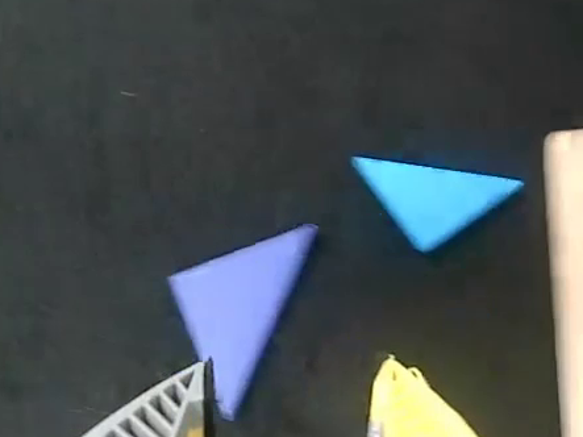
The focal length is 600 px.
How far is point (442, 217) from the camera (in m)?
0.174
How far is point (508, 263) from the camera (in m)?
0.180
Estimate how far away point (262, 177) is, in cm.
18.8
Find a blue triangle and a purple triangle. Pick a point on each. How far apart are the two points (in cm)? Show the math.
Blue triangle: pixel (432, 202), depth ≈ 17.4 cm
Purple triangle: pixel (230, 296), depth ≈ 18.3 cm
Offset in the image plane ≈ 6.5 cm
Depth offset = 18.3 - 17.4 = 0.9 cm
Straight-line distance = sqrt(offset in the image plane^2 + depth offset^2) = sqrt(6.5^2 + 0.9^2) = 6.6 cm
